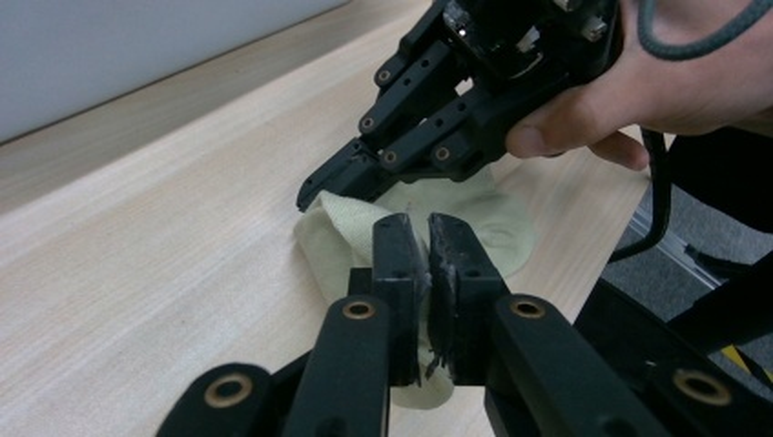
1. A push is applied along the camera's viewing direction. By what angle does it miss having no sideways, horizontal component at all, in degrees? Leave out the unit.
34
